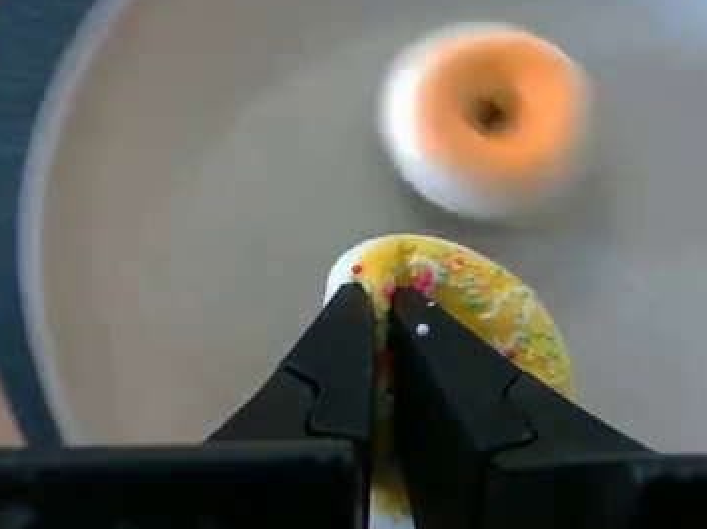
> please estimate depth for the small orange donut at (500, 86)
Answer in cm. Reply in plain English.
The camera is separated from the small orange donut at (500, 86) by 15cm.
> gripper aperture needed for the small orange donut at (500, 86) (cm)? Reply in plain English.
The width across the small orange donut at (500, 86) works out to 4cm.
